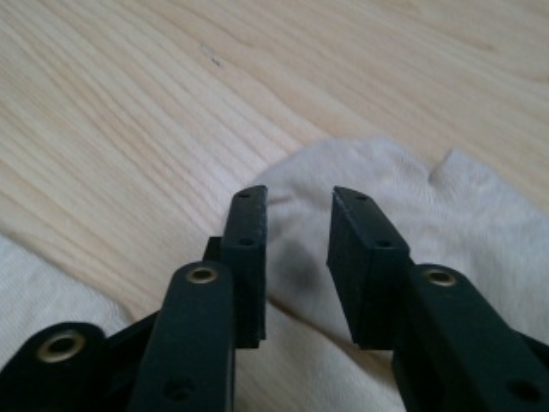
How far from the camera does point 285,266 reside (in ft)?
0.404

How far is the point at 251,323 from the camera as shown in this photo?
0.077m

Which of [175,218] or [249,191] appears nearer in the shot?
[249,191]

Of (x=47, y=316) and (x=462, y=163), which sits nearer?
(x=47, y=316)

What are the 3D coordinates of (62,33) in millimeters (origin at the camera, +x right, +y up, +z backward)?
(-98, 80, -170)

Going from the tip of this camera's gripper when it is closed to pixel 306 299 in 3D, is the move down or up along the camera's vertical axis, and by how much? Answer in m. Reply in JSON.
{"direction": "down", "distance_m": 0.023}

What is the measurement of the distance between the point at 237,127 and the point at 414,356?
11.1 cm

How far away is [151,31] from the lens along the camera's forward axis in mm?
176

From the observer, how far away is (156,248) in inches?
4.80

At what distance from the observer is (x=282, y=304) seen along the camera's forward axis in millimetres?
118

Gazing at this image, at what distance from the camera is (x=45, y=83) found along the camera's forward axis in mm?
154

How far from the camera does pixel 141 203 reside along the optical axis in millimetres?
130

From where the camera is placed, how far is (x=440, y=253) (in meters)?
0.117

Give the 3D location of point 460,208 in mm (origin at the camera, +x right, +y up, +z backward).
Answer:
(69, -1, -140)

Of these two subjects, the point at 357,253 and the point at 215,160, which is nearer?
the point at 357,253

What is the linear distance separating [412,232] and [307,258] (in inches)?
1.47

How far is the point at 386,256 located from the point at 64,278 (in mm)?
96

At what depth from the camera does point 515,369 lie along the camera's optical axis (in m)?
0.049

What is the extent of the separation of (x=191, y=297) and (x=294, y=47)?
15.1cm

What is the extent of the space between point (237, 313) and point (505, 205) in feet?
0.385

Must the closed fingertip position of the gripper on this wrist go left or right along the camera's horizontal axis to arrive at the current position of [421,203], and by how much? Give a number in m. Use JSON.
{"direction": "right", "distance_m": 0.048}

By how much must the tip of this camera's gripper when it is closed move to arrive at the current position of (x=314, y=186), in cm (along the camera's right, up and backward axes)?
(0.8, 1.4, -2.8)

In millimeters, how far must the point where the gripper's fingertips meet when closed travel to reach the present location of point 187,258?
38

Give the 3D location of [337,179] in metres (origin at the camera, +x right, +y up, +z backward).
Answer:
(0.024, 0.010, -0.143)

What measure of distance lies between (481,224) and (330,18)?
13.0 centimetres

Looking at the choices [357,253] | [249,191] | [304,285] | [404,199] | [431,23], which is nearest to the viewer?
[357,253]

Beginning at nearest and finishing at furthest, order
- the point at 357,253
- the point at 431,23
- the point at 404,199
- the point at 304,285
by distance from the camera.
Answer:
the point at 357,253
the point at 304,285
the point at 404,199
the point at 431,23
